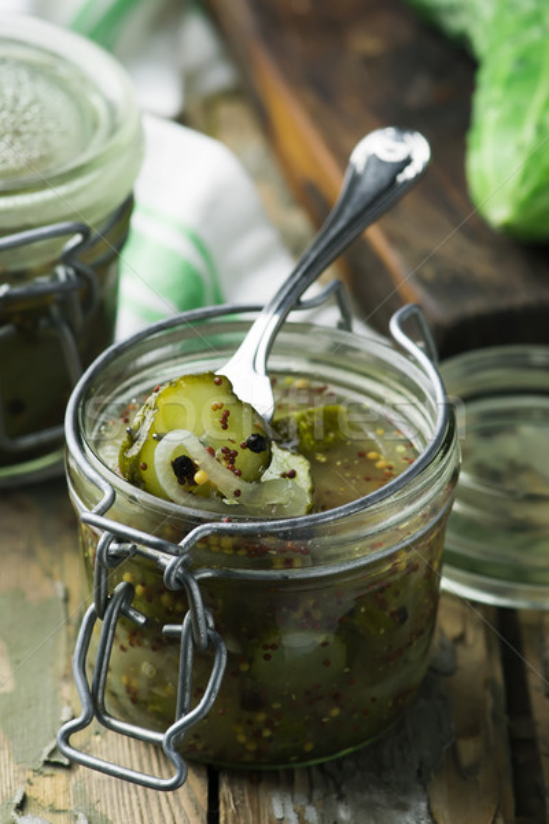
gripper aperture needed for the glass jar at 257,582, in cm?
approx. 9.3 centimeters
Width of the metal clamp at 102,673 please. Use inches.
approx. 1.3 inches
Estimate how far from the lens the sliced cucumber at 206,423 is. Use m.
approx. 0.440 meters
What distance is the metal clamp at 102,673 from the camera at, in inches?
approx. 17.3 inches
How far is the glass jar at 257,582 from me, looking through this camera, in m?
approx. 0.434 meters
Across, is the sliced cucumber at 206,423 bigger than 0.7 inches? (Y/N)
Y
